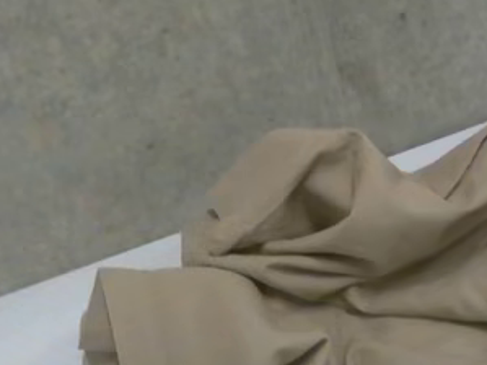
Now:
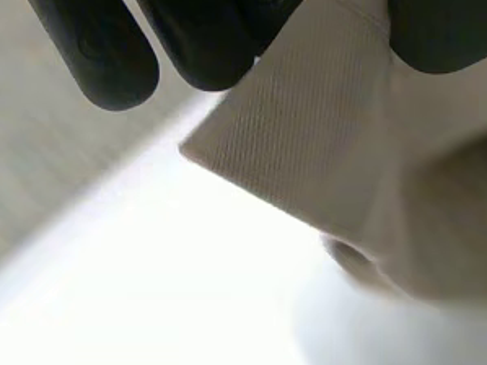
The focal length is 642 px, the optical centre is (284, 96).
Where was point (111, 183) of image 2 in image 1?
[64, 293]
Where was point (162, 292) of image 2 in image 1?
out of view
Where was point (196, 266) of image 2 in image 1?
out of view
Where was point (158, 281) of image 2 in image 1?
out of view
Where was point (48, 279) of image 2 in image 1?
out of view
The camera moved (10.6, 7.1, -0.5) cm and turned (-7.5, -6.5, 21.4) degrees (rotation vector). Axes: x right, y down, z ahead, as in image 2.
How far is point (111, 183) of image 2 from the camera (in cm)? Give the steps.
Same point in image 1: (64, 293)
Lens distortion: small
Corrected for the turn = (64, 293) rotated by (7.5, 6.5, -21.4) degrees = (213, 251)
Parallax in x = 213 - 111 = 102 px
Pixels from centre = 213 - 284 = -71 px
Depth = (focal length * move right - pixels from centre * move ahead) / parallax = (642 * 10.6 - (-71) * (-0.5)) / 102 = (6805.2 - 35.5) / 102 = 6769.7 / 102 = 66.4 cm
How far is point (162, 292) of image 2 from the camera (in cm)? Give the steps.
Same point in image 1: out of view, so can't triangulate
Depth by eye ≈ 37.9 cm
